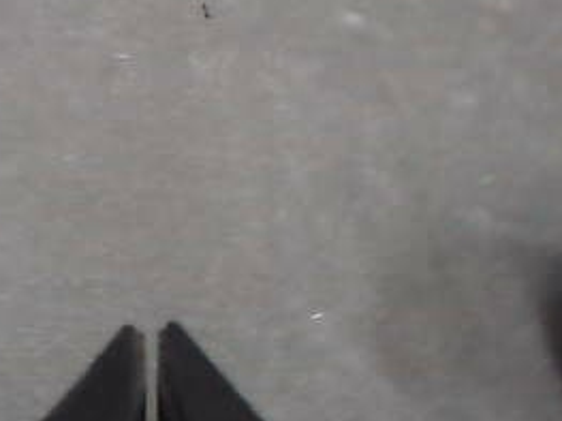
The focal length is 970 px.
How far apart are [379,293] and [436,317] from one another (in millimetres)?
19

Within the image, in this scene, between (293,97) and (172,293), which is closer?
(172,293)

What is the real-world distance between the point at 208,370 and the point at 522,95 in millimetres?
379

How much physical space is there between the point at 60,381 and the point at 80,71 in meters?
0.168

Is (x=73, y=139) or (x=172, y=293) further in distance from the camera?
(x=73, y=139)

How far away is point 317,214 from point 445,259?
0.046m

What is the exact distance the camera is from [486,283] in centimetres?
34.4

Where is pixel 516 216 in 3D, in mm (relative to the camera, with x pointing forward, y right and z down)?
(380, 87, 2)

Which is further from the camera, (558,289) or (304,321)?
(558,289)

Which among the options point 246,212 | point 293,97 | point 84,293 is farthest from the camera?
point 293,97

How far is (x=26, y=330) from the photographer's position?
10.91 inches

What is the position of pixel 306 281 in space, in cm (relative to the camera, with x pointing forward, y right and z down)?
(32.3, 0.8, 2.3)

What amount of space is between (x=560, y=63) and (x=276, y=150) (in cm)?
19.0

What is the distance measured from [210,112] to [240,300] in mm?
109

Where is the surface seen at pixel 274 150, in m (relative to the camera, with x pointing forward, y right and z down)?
(0.380, -0.002, -0.023)

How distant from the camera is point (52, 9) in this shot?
434 millimetres

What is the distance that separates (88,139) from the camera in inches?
14.12

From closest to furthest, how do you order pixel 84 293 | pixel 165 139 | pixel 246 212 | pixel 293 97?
pixel 84 293 < pixel 246 212 < pixel 165 139 < pixel 293 97

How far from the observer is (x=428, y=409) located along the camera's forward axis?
29.2cm

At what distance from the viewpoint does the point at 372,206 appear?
36.5 cm

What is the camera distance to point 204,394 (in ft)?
0.336

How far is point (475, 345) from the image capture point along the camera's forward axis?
0.318m

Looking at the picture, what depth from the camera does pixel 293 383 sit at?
28.6cm
